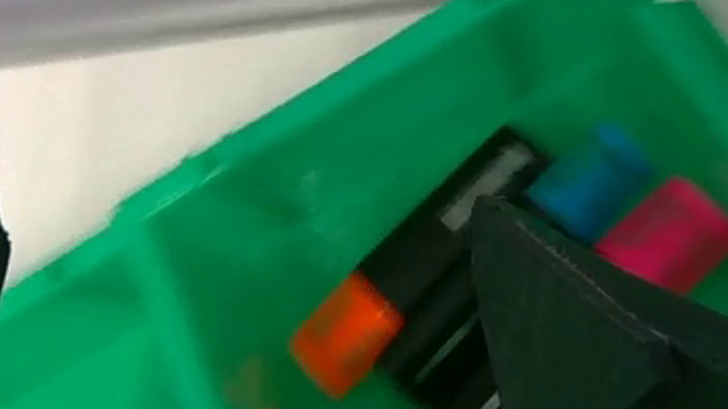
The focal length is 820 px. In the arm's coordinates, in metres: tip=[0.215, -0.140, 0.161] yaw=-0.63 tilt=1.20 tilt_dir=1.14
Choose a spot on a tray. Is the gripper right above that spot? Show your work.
Tray: pixel (207, 195)
Spot straight below the gripper: (427, 276)
Offset right in the image: about -0.051 m
Offset up in the image: about 0.022 m
Image right, in the arm's axes = (cos(yaw), sin(yaw)) = (cos(-0.63), sin(-0.63)) = (0.808, -0.589)
Image up, in the arm's axes = (-sin(yaw), cos(yaw)) = (0.589, 0.808)
Move = offset right * image right + offset up * image up = -0.051 * (0.808, -0.589) + 0.022 * (0.589, 0.808) = (-0.028, 0.048) m
New position = tip + move = (0.215, -0.140) + (-0.028, 0.048) = (0.187, -0.092) m
Length of the move = sqrt((-0.028)^2 + 0.048^2) = 0.056 m
Lined up (within 0.02 m)? 0.056 >= 0.02, so no
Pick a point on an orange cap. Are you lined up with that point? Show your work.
Orange cap: pixel (342, 333)
Spot straight below the gripper: (427, 276)
Offset right in the image: about -0.028 m
Offset up in the image: about -0.016 m
Image right, in the arm's axes = (cos(yaw), sin(yaw)) = (cos(-0.63), sin(-0.63)) = (0.808, -0.589)
Image up, in the arm's axes = (-sin(yaw), cos(yaw)) = (0.589, 0.808)
Move = offset right * image right + offset up * image up = -0.028 * (0.808, -0.589) + (-0.016) * (0.589, 0.808) = (-0.032, 0.004) m
New position = tip + move = (0.215, -0.140) + (-0.032, 0.004) = (0.183, -0.136) m
Length of the move = sqrt((-0.032)^2 + 0.004^2) = 0.032 m
Lined up (within 0.02 m)? 0.032 >= 0.02, so no
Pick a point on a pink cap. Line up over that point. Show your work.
Pink cap: pixel (666, 236)
Spot straight below the gripper: (427, 276)
Offset right in the image: about 0.070 m
Offset up in the image: about 0.010 m
Image right, in the arm's axes = (cos(yaw), sin(yaw)) = (cos(-0.63), sin(-0.63)) = (0.808, -0.589)
Image up, in the arm's axes = (-sin(yaw), cos(yaw)) = (0.589, 0.808)
Move = offset right * image right + offset up * image up = 0.070 * (0.808, -0.589) + 0.010 * (0.589, 0.808) = (0.062, -0.033) m
New position = tip + move = (0.215, -0.140) + (0.062, -0.033) = (0.277, -0.173) m
Length of the move = sqrt(0.062^2 + (-0.033)^2) = 0.070 m
Lined up to begin with (within 0.02 m)? 0.070 >= 0.02, so no
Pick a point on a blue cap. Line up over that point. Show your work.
Blue cap: pixel (590, 180)
Spot straight below the gripper: (427, 276)
Offset right in the image: about 0.050 m
Offset up in the image: about 0.029 m
Image right, in the arm's axes = (cos(yaw), sin(yaw)) = (cos(-0.63), sin(-0.63)) = (0.808, -0.589)
Image up, in the arm's axes = (-sin(yaw), cos(yaw)) = (0.589, 0.808)
Move = offset right * image right + offset up * image up = 0.050 * (0.808, -0.589) + 0.029 * (0.589, 0.808) = (0.057, -0.006) m
New position = tip + move = (0.215, -0.140) + (0.057, -0.006) = (0.272, -0.146) m
Length of the move = sqrt(0.057^2 + (-0.006)^2) = 0.057 m
Lined up to begin with (within 0.02 m)? 0.057 >= 0.02, so no
